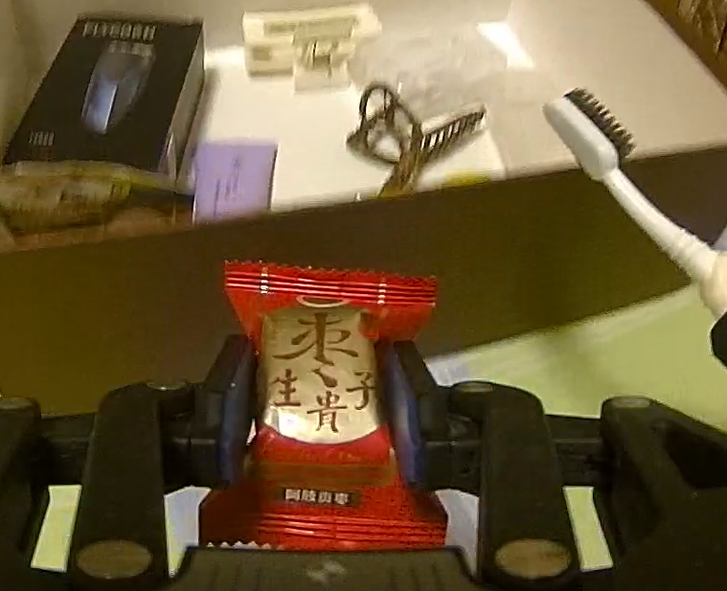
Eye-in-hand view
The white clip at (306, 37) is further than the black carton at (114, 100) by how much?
7.7 cm
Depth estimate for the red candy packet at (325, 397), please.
14.2 cm
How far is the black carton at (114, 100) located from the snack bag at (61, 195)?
11.9 cm
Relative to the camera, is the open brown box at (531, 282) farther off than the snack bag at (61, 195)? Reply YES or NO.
YES
